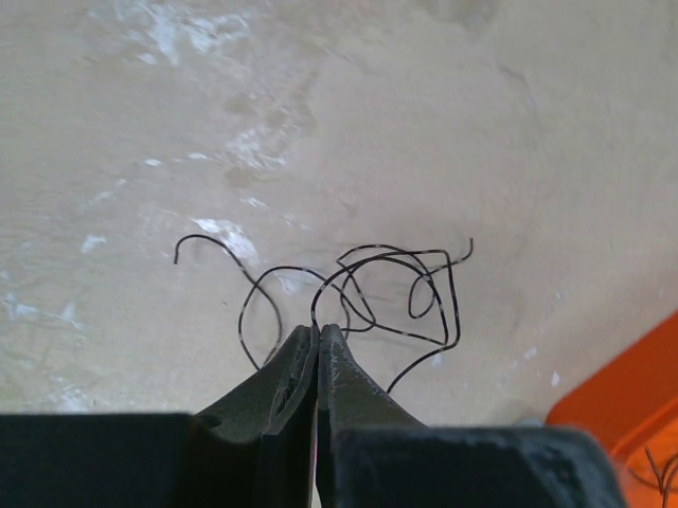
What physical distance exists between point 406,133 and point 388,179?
0.027 meters

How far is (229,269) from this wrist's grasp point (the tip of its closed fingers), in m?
0.107

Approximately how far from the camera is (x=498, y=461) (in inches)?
1.21

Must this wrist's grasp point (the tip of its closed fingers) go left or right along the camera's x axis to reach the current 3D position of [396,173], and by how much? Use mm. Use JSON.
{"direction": "right", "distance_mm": 37}

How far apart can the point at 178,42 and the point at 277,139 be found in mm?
70

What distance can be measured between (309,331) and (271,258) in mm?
112

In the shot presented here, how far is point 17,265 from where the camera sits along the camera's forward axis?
0.231 metres

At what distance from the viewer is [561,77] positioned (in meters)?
0.254

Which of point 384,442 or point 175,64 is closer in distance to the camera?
point 384,442

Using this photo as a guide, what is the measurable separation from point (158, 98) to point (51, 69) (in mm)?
54

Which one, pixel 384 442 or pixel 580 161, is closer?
pixel 384 442

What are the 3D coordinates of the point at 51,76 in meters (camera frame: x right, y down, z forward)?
(-0.145, -0.090, 0.230)

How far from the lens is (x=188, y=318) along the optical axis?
0.239 metres

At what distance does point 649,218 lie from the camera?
26.1cm

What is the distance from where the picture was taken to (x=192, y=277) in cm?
23.9

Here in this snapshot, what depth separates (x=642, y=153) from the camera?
25.9 cm

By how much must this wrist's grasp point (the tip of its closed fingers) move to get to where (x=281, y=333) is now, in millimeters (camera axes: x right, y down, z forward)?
(-25, 16, 95)

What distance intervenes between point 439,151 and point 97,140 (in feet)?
0.586

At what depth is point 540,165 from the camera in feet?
0.833

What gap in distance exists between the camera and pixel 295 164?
0.242 metres

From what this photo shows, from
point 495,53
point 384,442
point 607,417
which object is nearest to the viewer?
point 384,442

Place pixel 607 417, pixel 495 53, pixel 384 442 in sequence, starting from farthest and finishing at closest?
pixel 495 53
pixel 607 417
pixel 384 442

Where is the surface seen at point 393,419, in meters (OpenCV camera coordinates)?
(0.009, 0.028, 0.076)

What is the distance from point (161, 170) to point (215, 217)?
3.6 centimetres

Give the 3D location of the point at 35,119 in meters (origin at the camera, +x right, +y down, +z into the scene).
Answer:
(-0.153, -0.068, 0.230)

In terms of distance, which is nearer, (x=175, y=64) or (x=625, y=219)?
(x=175, y=64)

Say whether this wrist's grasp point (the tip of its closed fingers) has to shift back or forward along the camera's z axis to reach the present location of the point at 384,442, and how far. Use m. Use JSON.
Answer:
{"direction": "back", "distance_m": 0.116}
